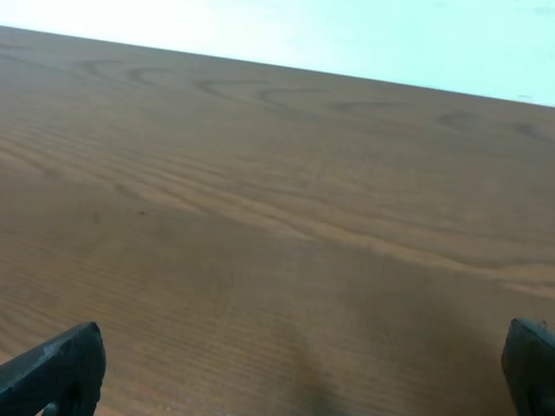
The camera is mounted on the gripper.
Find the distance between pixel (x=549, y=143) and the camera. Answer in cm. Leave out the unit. 45.1
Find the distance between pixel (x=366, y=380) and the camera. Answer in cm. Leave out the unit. 24.2
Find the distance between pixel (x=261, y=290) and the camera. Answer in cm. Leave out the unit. 29.7
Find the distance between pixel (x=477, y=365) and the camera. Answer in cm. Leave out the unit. 24.8
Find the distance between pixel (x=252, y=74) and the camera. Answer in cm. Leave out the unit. 59.9
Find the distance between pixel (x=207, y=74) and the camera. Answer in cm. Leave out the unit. 59.9
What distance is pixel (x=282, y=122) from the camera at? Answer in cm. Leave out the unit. 48.9
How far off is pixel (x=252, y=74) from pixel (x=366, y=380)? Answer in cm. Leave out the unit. 47.5
